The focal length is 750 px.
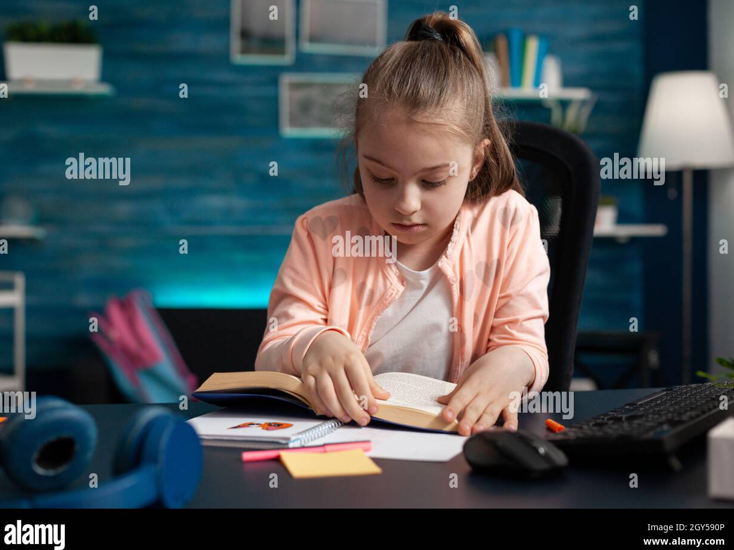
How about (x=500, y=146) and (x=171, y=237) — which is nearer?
(x=500, y=146)

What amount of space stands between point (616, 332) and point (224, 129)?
191 centimetres

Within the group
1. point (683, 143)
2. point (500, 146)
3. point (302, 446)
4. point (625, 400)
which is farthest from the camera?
point (683, 143)

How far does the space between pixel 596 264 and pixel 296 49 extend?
1.70 metres

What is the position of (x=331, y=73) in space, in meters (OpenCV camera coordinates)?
(-0.16, -0.92, 3.40)

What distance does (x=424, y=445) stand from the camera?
72cm

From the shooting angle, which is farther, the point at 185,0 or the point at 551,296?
the point at 185,0

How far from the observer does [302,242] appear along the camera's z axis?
1.19 meters

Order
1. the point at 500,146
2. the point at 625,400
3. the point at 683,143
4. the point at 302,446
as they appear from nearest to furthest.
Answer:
the point at 302,446
the point at 625,400
the point at 500,146
the point at 683,143

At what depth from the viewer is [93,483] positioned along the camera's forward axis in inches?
23.8

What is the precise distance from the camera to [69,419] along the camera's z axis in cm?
53

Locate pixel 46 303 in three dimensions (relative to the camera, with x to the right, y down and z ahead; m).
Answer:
(-1.42, 0.13, 3.30)

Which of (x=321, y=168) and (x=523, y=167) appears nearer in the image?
(x=523, y=167)

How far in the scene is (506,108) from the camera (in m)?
1.40

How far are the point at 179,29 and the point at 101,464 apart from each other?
300cm

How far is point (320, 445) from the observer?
709 mm

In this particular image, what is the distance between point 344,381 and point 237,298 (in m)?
2.63

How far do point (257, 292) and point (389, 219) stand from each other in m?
2.40

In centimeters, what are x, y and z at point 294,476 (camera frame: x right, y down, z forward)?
(-6, 17, 62)

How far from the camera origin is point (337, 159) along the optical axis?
1.33 meters

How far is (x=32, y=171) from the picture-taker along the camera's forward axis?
10.7ft

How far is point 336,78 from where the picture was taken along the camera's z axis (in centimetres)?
339

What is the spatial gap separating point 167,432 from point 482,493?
0.79 ft
